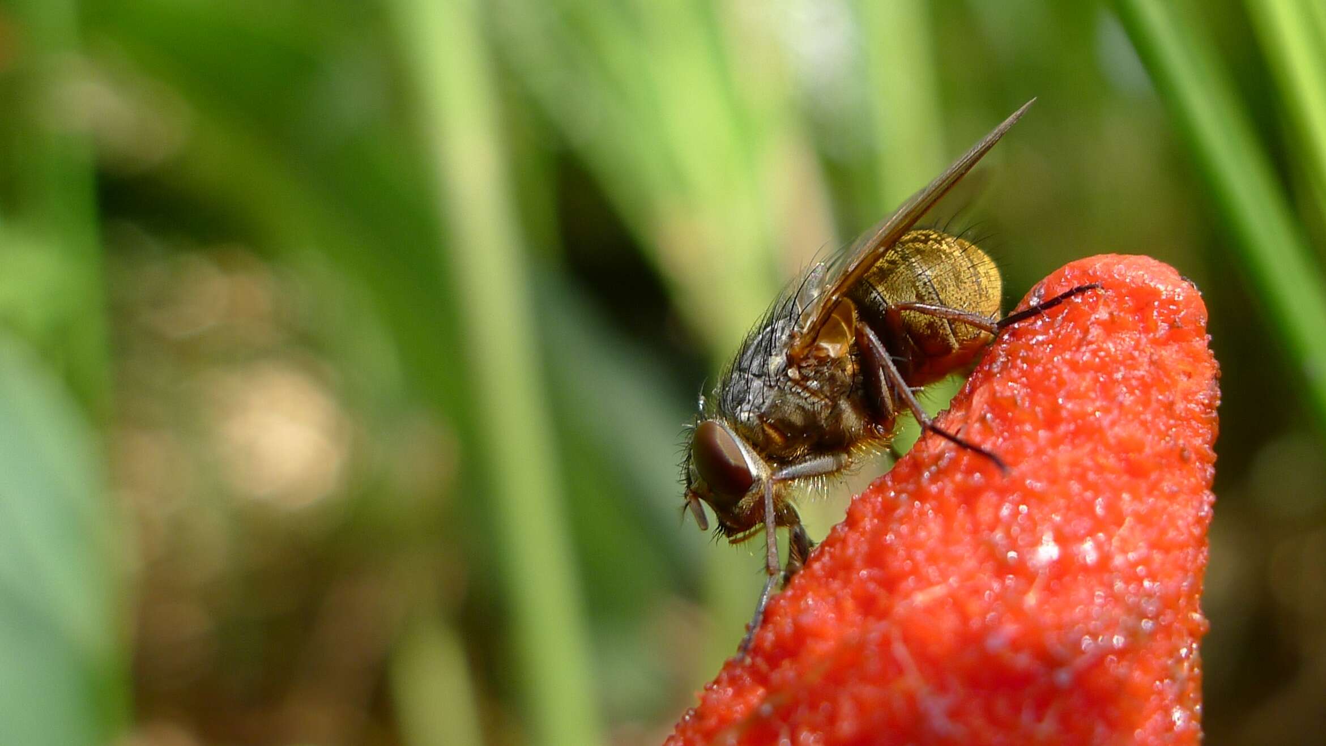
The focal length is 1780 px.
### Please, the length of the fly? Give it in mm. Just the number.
11

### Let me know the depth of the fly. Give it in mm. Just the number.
36

